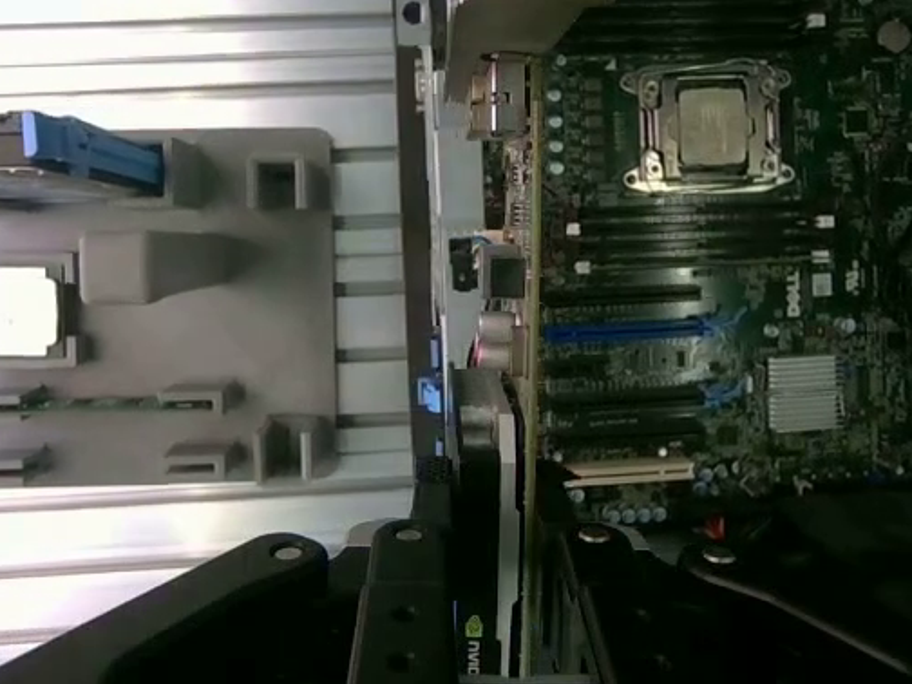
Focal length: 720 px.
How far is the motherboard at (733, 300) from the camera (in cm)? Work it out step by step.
Actual span: about 29.4 cm
Endpoints: (706, 1), (752, 500)
Span in pixels = sqrt((752 - 706)^2 + (500 - 1)^2) = 501 px
Depth = focal length * actual span / span in pixels = 720 * 29.4 / 501 = 42.3 cm
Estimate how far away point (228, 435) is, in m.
0.420
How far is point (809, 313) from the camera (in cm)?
42.4
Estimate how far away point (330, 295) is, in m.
0.425
